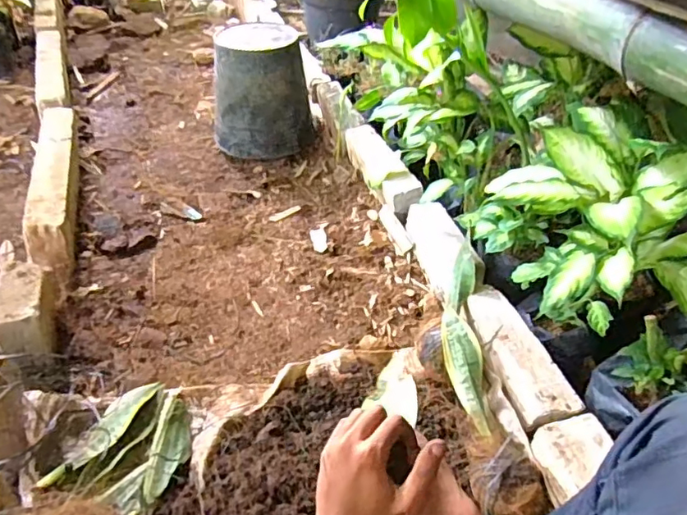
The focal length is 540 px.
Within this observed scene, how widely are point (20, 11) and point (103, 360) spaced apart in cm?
198.2

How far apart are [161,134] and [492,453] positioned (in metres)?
1.442

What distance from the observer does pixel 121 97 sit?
1937 millimetres

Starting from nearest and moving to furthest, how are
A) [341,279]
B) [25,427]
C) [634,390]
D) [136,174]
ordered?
[25,427], [634,390], [341,279], [136,174]

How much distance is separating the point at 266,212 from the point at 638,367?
979 millimetres

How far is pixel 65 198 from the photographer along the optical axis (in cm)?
121.2

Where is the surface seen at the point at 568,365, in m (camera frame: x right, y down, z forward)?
(0.424, 0.203, 1.015)

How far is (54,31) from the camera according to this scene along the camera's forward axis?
1.938 metres

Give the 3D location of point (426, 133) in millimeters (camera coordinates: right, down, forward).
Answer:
(215, -321, 1400)

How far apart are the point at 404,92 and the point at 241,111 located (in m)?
0.581

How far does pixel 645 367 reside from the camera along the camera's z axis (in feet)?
2.883

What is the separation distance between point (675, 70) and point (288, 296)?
0.908 metres

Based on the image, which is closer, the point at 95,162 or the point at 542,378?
the point at 542,378

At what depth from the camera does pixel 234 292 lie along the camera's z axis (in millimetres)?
1248

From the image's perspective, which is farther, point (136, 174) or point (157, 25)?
point (157, 25)

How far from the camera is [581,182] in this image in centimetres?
85.9

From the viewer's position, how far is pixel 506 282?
1127 millimetres

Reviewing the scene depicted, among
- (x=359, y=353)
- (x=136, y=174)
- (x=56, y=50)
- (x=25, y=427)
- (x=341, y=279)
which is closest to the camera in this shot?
(x=25, y=427)

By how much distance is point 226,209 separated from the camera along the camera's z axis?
4.887ft

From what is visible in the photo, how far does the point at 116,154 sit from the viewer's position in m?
1.641

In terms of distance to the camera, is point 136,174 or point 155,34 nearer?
point 136,174

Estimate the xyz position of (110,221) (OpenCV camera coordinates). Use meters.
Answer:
(-0.589, -0.090, 1.387)

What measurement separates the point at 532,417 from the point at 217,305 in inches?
27.11
